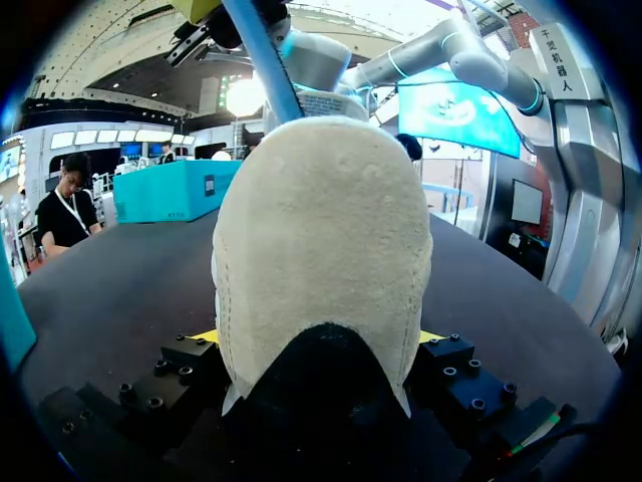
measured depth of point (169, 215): 15.9 inches
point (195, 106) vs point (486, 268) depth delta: 163.2 inches
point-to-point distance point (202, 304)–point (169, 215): 14.4 inches
